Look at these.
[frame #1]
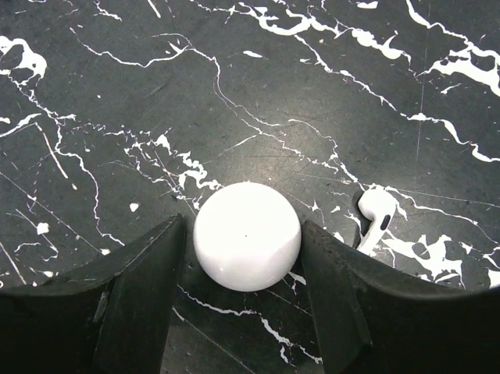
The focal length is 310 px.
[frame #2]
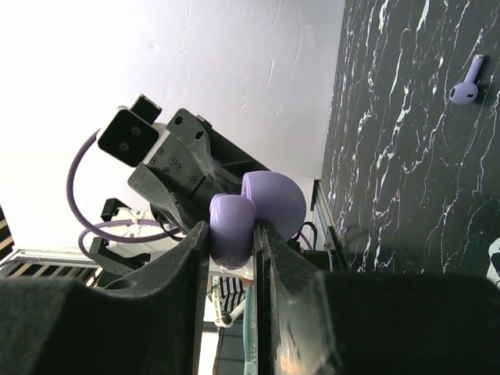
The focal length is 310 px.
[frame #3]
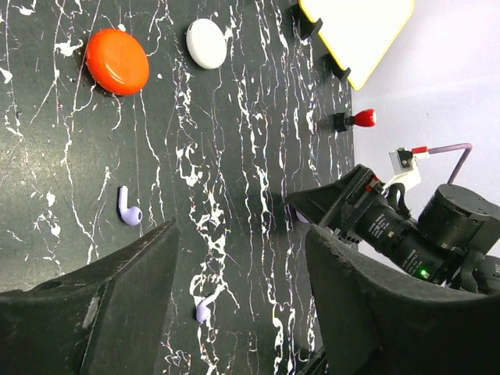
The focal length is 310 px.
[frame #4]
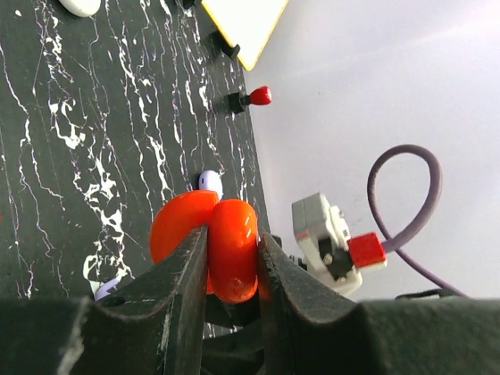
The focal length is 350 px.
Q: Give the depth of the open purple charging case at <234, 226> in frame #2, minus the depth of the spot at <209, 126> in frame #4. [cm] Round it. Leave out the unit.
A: -44
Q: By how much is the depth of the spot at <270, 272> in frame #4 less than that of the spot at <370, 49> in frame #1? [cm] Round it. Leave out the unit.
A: 7
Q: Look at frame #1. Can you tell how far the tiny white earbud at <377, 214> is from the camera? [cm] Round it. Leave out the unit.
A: 14
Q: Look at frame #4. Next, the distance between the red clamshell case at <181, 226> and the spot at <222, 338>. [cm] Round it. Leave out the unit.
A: 14
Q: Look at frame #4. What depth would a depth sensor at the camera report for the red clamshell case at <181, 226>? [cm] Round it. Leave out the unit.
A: 14
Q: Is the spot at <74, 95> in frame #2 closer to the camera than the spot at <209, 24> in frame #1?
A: No
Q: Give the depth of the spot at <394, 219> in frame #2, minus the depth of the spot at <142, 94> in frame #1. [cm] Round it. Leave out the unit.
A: 17
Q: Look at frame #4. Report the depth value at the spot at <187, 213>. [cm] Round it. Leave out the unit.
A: 15
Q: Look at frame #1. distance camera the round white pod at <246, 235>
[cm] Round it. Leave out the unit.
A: 13
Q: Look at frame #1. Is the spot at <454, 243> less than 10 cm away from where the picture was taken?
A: No
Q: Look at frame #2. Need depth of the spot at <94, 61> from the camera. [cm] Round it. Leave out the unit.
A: 73
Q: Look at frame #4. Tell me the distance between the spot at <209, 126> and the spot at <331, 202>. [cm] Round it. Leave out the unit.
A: 35
